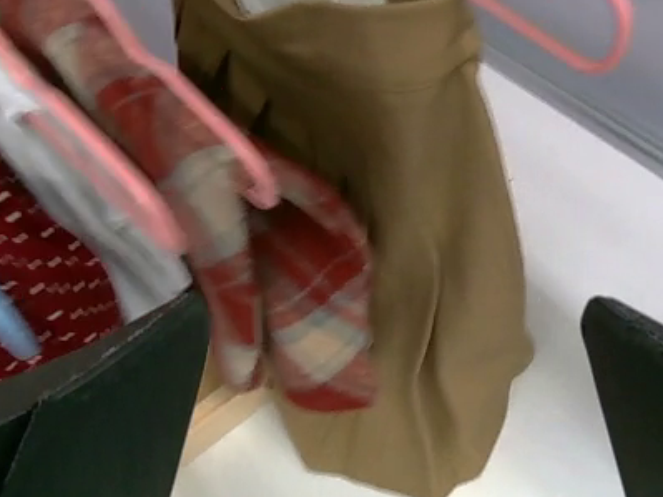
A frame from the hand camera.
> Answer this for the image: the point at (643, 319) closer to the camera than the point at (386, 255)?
Yes
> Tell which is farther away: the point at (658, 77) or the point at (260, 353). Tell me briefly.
The point at (658, 77) is farther.
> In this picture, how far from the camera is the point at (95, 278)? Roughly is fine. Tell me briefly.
Approximately 342 millimetres.
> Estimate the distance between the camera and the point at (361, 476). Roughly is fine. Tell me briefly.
The depth is 510 millimetres.
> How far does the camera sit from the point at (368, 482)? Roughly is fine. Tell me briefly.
I'd estimate 509 millimetres.
